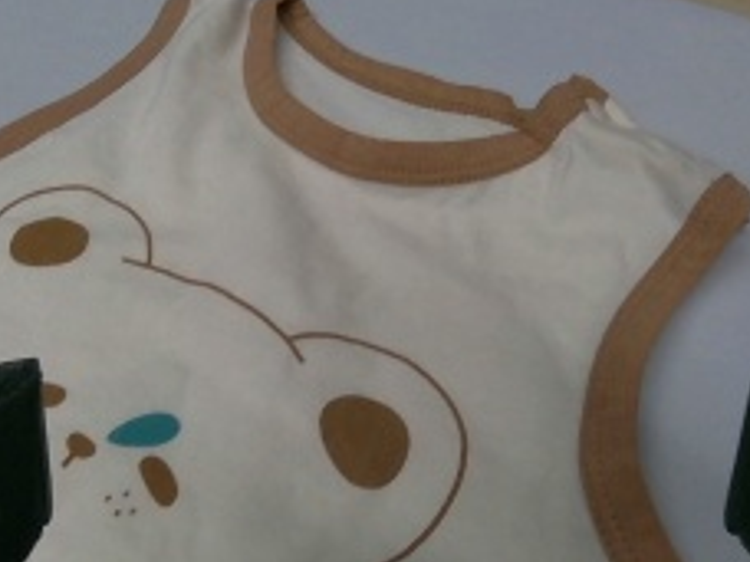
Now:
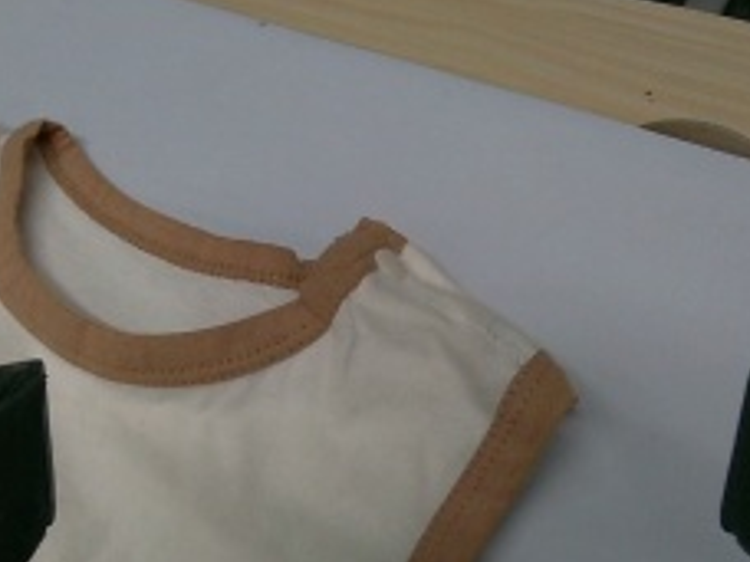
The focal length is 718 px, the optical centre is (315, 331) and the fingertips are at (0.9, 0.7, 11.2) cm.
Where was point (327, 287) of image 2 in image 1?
[549, 118]
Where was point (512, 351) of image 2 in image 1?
[705, 171]
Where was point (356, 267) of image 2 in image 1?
[572, 106]
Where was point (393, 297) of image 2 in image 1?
[603, 128]
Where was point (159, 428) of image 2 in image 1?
[403, 217]
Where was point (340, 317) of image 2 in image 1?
[559, 140]
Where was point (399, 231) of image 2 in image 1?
[602, 87]
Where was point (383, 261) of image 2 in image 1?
[592, 105]
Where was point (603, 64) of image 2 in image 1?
out of view
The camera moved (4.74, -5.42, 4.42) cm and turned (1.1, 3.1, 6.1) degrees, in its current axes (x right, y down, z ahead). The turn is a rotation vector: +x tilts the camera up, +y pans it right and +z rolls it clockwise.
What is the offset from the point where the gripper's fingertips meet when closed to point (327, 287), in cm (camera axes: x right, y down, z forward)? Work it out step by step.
Same point in image 1: (549, 118)
Lens distortion: small
Without the rotation = (549, 118) rotated by (-1.1, -3.1, -6.1) degrees = (483, 115)
Parallax in y = 115 - 287 = -172 px
Pixels from centre = 115 - 331 = -216 px
Depth = (focal length * move down - pixels from centre * move ahead) / parallax = (718 * (-5.42) - (-216) * 4.42) / (-172) = (-3891.56 - (-954.72)) / (-172) = -2936.84 / (-172) = 17.1 cm
Right of the camera = (x - centre x) * depth / focal length = (327 - 315) * 17.1 / 718 = 0.3 cm
Down from the camera = (y - centre y) * depth / focal length = (287 - 331) * 17.1 / 718 = -1.0 cm
From the fingertips = (right, down, depth) - fingertips = (0.3, -1.0, 17.1) - (0.9, 0.7, 11.2) = (-0.6, -1.7, 5.9) cm
Would closing now pinch that exact spot? no
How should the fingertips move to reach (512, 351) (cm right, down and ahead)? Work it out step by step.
Same point in image 1: (705, 171)
Lens distortion: small
Without the rotation = (705, 171) rotated by (-1.1, -3.1, -6.1) degrees = (637, 152)
Parallax in y = 152 - 351 = -199 px
Pixels from centre = 152 - 331 = -179 px
Depth = (focal length * move down - pixels from centre * move ahead) / parallax = (718 * (-5.42) - (-179) * 4.42) / (-199) = (-3891.56 - (-791.18)) / (-199) = -3100.38 / (-199) = 15.6 cm
Right of the camera = (x - centre x) * depth / focal length = (512 - 315) * 15.6 / 718 = 4.3 cm
Down from the camera = (y - centre y) * depth / focal length = (351 - 331) * 15.6 / 718 = 0.4 cm
From the fingertips = (right, down, depth) - fingertips = (4.3, 0.4, 15.6) - (0.9, 0.7, 11.2) = (3.4, -0.3, 4.4) cm
Would closing now pinch that exact spot? no
